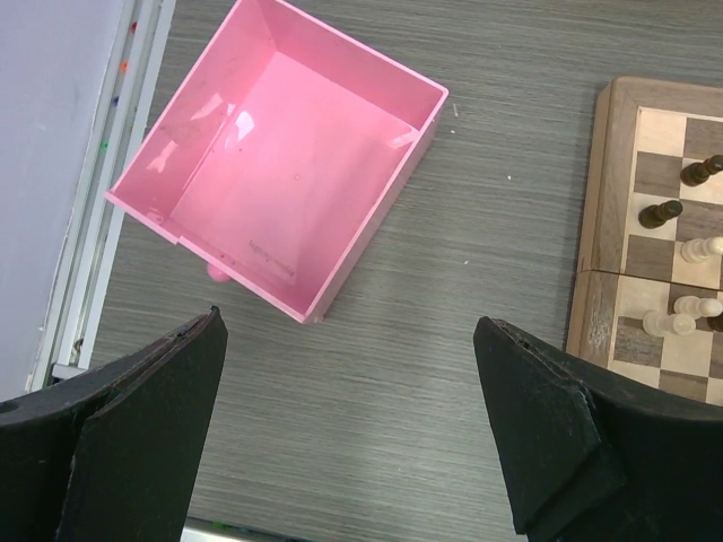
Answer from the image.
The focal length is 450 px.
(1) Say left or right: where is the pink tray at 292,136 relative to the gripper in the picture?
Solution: left
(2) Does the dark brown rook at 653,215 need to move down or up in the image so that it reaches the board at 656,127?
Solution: up
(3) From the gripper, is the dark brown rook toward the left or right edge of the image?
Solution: right
